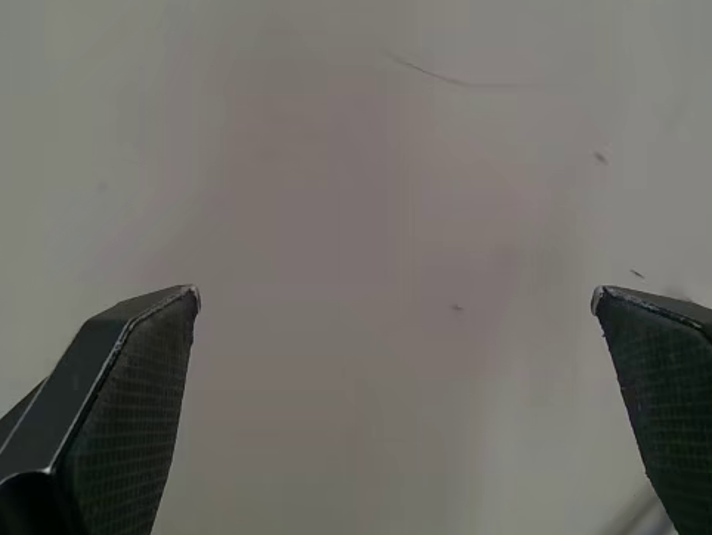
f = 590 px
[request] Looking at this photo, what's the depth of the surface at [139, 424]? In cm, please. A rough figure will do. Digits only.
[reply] 7
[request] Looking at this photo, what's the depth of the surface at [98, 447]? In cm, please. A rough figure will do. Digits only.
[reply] 6
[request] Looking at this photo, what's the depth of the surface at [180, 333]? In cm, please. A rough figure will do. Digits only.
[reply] 9
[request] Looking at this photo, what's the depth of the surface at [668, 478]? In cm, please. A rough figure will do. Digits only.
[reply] 8
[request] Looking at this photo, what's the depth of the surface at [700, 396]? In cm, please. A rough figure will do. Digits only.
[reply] 8
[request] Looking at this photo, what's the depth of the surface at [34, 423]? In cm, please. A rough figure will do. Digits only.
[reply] 6
